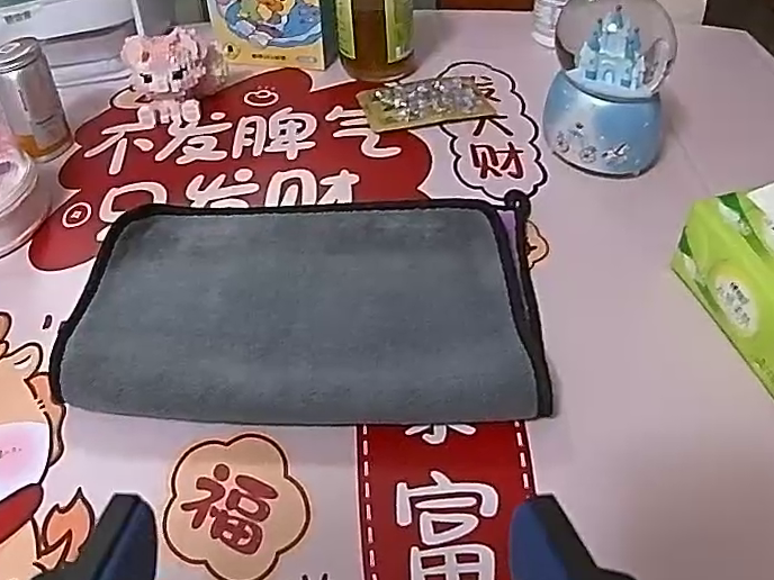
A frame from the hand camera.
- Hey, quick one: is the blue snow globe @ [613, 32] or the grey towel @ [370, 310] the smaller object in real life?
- the blue snow globe
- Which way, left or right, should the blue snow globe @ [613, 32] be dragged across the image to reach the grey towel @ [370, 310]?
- left
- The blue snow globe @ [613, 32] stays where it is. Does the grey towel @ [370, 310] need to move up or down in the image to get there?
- up
